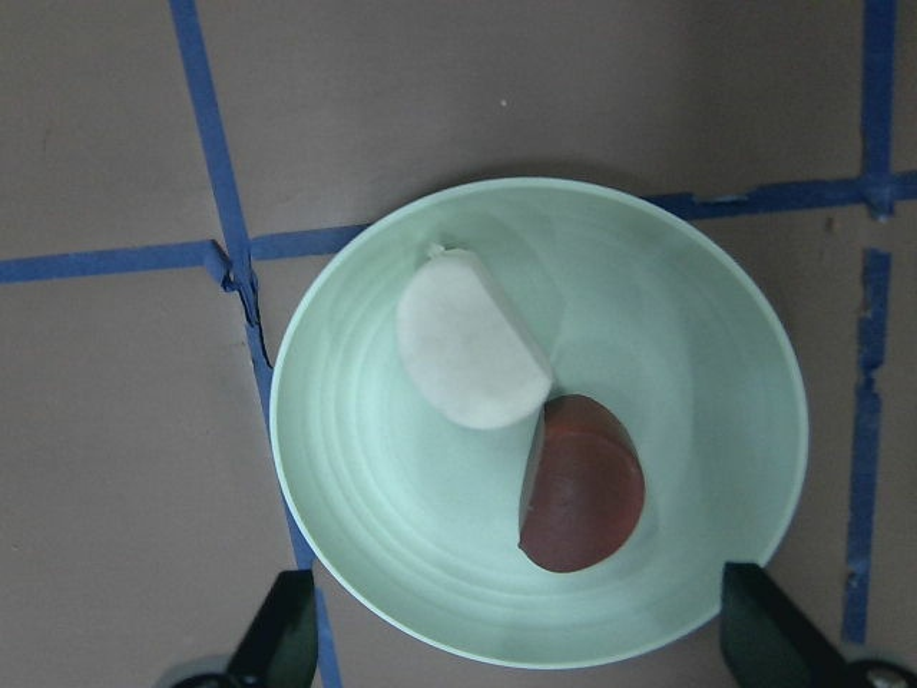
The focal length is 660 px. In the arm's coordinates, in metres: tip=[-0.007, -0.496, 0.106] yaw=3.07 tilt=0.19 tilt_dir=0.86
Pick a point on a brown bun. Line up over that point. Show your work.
Brown bun: at (582, 482)
Going straight down, the gripper lands at: (525, 417)
Error right in the image: about 0.020 m
Error up in the image: about -0.010 m
Image right, in the arm's axes = (cos(yaw), sin(yaw)) = (cos(3.07), sin(3.07)) = (-0.997, 0.072)
Image up, in the arm's axes = (-sin(yaw), cos(yaw)) = (-0.072, -0.997)
Move = error right * image right + error up * image up = 0.020 * (-0.997, 0.072) + (-0.010) * (-0.072, -0.997) = (-0.019, 0.011) m
Goal = tip + move = (-0.007, -0.496) + (-0.019, 0.011) = (-0.026, -0.485) m
Distance to move = sqrt((-0.019)^2 + 0.011^2) = 0.022 m
Already lined up (within 0.02 m)? 0.022 >= 0.02, so no
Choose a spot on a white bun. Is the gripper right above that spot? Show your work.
White bun: at (469, 356)
Going straight down, the gripper lands at: (525, 417)
Error right in the image: about -0.019 m
Error up in the image: about 0.034 m
Image right, in the arm's axes = (cos(yaw), sin(yaw)) = (cos(3.07), sin(3.07)) = (-0.997, 0.072)
Image up, in the arm's axes = (-sin(yaw), cos(yaw)) = (-0.072, -0.997)
Move = error right * image right + error up * image up = -0.019 * (-0.997, 0.072) + 0.034 * (-0.072, -0.997) = (0.016, -0.035) m
Goal = tip + move = (-0.007, -0.496) + (0.016, -0.035) = (0.009, -0.531) m
Distance to move = sqrt(0.016^2 + (-0.035)^2) = 0.038 m
Lined up (within 0.02 m)? 0.038 >= 0.02, so no
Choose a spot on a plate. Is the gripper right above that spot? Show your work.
Plate: at (688, 359)
Going straight down, the gripper lands at: (525, 417)
Error right in the image: about 0.060 m
Error up in the image: about 0.026 m
Image right, in the arm's axes = (cos(yaw), sin(yaw)) = (cos(3.07), sin(3.07)) = (-0.997, 0.072)
Image up, in the arm's axes = (-sin(yaw), cos(yaw)) = (-0.072, -0.997)
Move = error right * image right + error up * image up = 0.060 * (-0.997, 0.072) + 0.026 * (-0.072, -0.997) = (-0.062, -0.022) m
Goal = tip + move = (-0.007, -0.496) + (-0.062, -0.022) = (-0.069, -0.518) m
Distance to move = sqrt((-0.062)^2 + (-0.022)^2) = 0.066 m
Lined up (within 0.02 m)? 0.066 >= 0.02, so no
